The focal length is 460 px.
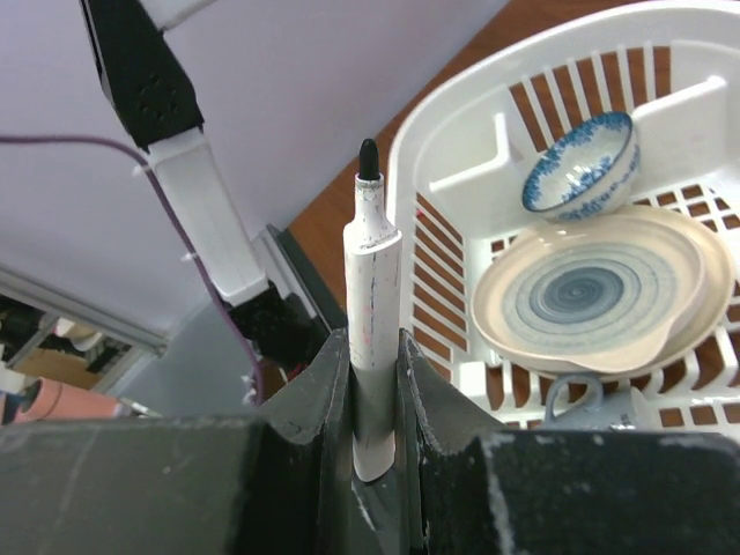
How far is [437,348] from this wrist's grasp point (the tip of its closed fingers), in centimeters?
29.2

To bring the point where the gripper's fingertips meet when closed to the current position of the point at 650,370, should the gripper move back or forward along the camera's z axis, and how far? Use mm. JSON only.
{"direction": "forward", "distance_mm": 185}

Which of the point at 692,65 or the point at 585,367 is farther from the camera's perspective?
the point at 692,65

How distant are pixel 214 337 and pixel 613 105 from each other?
66.6 centimetres

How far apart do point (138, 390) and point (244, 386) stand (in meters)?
0.29

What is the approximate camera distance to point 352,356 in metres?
0.11

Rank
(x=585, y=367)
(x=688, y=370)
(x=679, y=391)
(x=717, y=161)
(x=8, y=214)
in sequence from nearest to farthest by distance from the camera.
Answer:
(x=585, y=367)
(x=688, y=370)
(x=679, y=391)
(x=717, y=161)
(x=8, y=214)

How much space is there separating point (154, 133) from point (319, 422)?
0.38 meters

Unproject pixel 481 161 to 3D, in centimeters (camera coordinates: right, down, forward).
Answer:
(11.7, -14.1, 51.8)

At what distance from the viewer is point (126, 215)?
711 mm

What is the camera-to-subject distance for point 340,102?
2.495ft

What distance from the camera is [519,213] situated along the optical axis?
1.662 feet

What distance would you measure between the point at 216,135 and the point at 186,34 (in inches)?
5.63

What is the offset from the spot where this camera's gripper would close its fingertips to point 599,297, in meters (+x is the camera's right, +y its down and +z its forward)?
(0.185, -0.007, 0.227)

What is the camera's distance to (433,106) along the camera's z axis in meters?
0.48

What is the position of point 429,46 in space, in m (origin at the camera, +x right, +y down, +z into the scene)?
(0.086, -0.408, 0.775)

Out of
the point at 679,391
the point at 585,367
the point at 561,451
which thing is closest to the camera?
the point at 561,451

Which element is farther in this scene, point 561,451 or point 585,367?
point 585,367

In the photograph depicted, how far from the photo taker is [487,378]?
17.14 inches

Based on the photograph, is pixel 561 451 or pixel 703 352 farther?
pixel 703 352

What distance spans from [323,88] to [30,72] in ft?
1.28

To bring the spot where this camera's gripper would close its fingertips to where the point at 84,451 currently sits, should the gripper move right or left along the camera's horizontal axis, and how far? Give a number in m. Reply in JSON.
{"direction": "left", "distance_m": 0.020}

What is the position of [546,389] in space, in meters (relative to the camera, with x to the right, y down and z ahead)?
(0.146, 0.092, 0.397)

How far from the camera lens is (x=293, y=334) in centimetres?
57.2

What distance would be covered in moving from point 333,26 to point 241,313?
1.542 ft

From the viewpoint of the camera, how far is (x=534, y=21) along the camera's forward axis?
27.47 inches

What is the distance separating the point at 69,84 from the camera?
1.919ft
